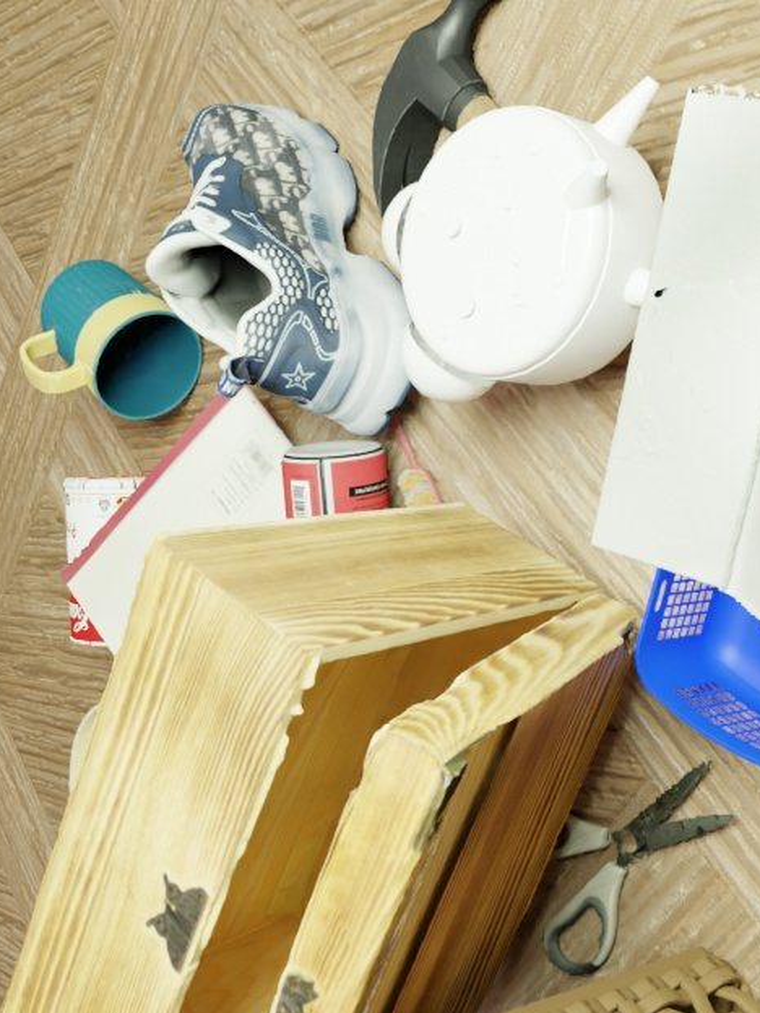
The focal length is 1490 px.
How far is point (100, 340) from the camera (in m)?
1.021
